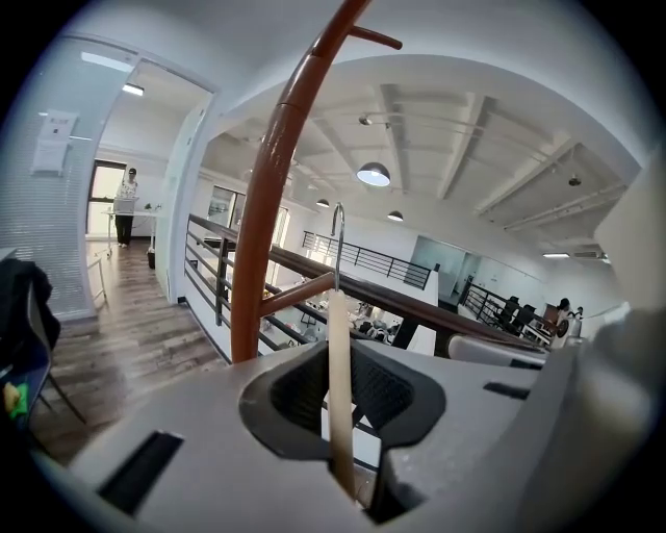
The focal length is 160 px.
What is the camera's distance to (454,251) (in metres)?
5.26

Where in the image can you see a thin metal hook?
[340, 240]

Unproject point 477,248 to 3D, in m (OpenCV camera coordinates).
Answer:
(5.204, -0.615, 4.597)

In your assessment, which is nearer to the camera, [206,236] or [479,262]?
[206,236]

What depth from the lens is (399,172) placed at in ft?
13.62

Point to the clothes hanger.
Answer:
[338, 334]

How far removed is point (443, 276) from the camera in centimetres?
552.3

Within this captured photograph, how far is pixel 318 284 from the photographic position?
6.75 inches

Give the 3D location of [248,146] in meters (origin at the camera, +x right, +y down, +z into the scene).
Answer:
(-2.580, -3.550, 3.690)

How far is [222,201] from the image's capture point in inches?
168.01

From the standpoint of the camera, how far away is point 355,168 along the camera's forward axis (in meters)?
4.57

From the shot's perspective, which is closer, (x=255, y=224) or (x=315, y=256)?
(x=255, y=224)

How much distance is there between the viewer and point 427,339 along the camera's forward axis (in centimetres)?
307.2

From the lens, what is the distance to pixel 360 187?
20.092 feet

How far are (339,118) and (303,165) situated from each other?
2.48m

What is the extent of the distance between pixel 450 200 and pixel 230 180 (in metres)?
7.38

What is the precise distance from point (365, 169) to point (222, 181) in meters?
4.26

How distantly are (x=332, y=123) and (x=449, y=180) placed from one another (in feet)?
11.48

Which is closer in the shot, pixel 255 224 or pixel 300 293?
pixel 255 224
